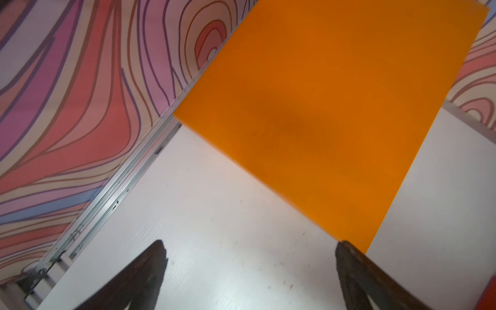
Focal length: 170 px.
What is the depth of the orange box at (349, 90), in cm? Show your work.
Real size: about 24.8 cm
Endpoints: (235, 32), (427, 131)
Size in the image = sqrt((427 - 235)^2 + (131 - 32)^2) = 216 px
Depth = focal length * real size / size in the image = 170 * 24.8 / 216 = 19.5 cm
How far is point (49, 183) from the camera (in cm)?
24.7
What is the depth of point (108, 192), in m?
0.323
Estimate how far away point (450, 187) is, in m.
0.303
